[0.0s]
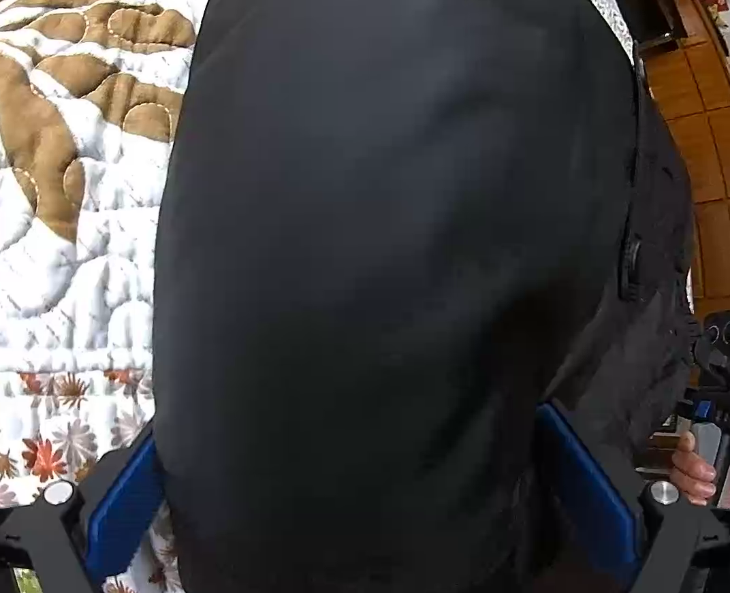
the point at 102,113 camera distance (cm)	9.8
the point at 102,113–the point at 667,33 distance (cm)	202.7
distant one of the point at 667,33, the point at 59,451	point at 667,33
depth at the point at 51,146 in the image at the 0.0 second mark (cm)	8.7
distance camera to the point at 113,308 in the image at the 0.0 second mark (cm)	10.1
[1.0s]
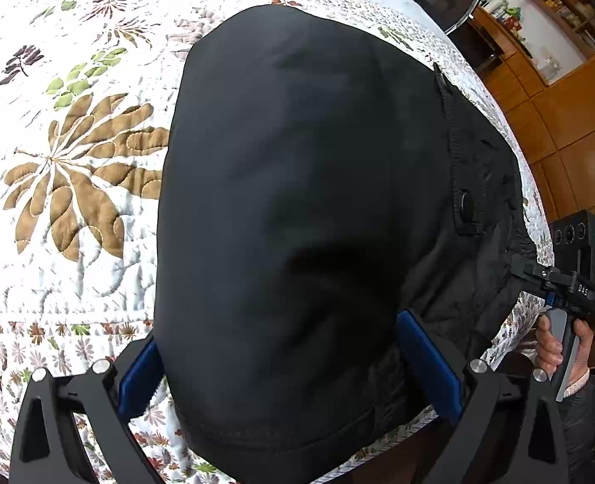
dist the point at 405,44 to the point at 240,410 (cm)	63.1
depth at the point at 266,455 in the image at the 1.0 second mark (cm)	9.2
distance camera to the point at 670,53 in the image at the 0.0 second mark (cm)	127.4
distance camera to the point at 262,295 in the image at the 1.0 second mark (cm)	9.7
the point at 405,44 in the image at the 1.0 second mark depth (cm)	39.4
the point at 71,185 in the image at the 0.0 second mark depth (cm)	9.3
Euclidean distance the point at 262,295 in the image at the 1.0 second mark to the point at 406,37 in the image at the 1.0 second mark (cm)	63.9
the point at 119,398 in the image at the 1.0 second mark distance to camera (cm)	7.3
